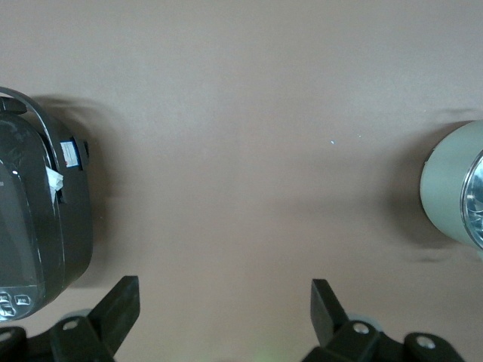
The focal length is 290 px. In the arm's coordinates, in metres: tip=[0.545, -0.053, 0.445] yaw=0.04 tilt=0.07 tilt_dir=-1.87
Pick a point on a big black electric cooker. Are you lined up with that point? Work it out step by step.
Big black electric cooker: pixel (38, 219)
Spot straight below the gripper: (243, 182)
Error right in the picture ≈ -0.311 m
Error up in the picture ≈ -0.026 m
Picture right, in the arm's axes = (cos(yaw), sin(yaw)) = (cos(0.04), sin(0.04)) = (0.999, 0.040)
Picture up, in the arm's axes = (-sin(yaw), cos(yaw)) = (-0.040, 0.999)
Move = error right × picture right + error up × picture up = -0.311 × (0.999, 0.040) + (-0.026) × (-0.040, 0.999) = (-0.310, -0.038) m
Goal = tip + move = (0.545, -0.053) + (-0.310, -0.038) = (0.235, -0.091) m
Length of the move = √((-0.310)² + (-0.038)²) = 0.312 m
Lined up (within 0.02 m)? 0.312 ≥ 0.02, so no
